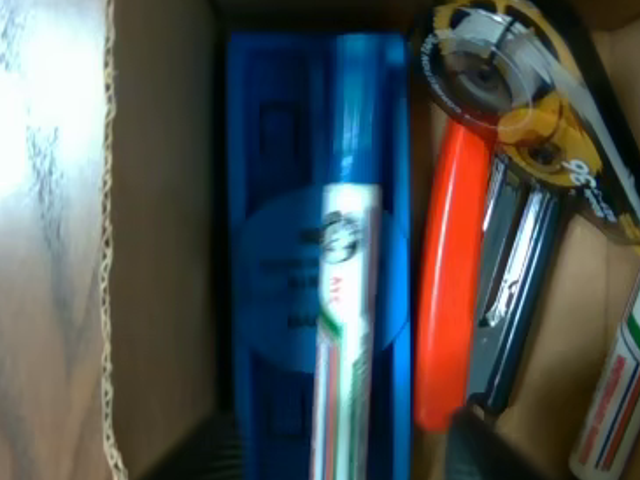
* **the blue cap at (x=362, y=49) width, estimated:** 1.2 cm
* **the blue cap at (x=362, y=49) actual length:** 3.8 cm
